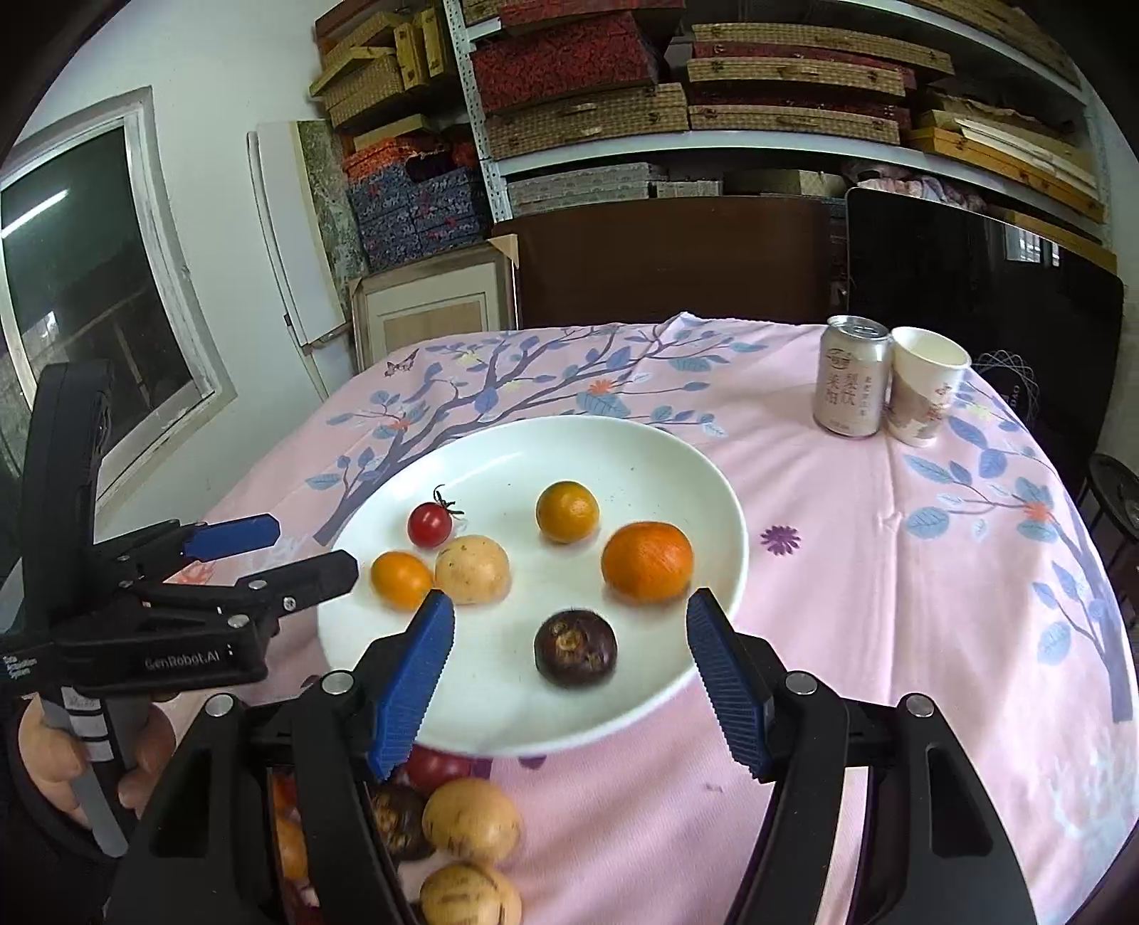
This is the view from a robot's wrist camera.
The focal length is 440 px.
Hey, how wide's the small orange fruit located at (646, 560)? Round it. 5 cm
Estimate how far from the lens the tomato located at (428, 769) is. Round it. 16 cm
Pick the farther one: the white oval plate located at (492, 704) or the paper cup located at (931, 364). The paper cup
